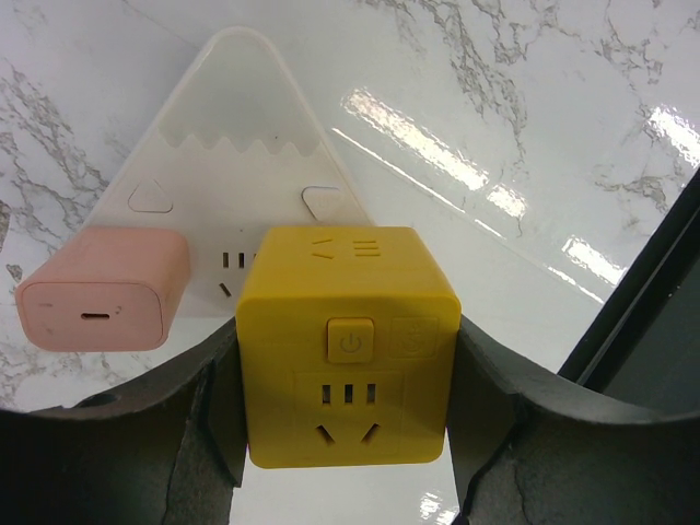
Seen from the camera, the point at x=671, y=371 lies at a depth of 27.4 cm.
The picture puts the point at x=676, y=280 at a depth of 26.4 cm.
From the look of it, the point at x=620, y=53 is 22.2 cm from the camera.
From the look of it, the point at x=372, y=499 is 26.0 cm from the camera.
